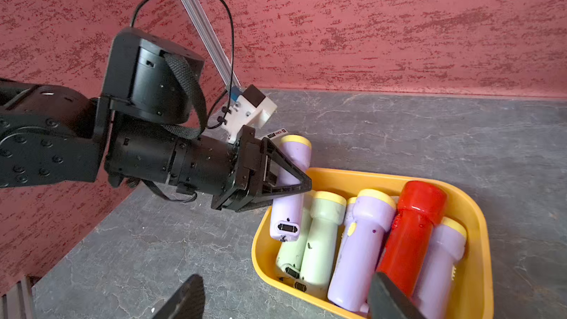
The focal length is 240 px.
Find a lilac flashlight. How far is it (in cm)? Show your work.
Position in the image: (373, 207)
Edges: (343, 244), (378, 254)
Size in the image = sqrt((378 - 343)**2 + (254 - 244)**2) = 36 px
Actual size ~ 3.7 cm
Depth = focal length * actual size / size in the image = 240 * 3.7 / 36 = 24.7 cm
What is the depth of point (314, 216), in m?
0.32
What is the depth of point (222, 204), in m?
0.27
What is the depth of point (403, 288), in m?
0.23
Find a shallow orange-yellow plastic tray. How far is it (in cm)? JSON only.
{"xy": [470, 304], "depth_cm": 22.8}
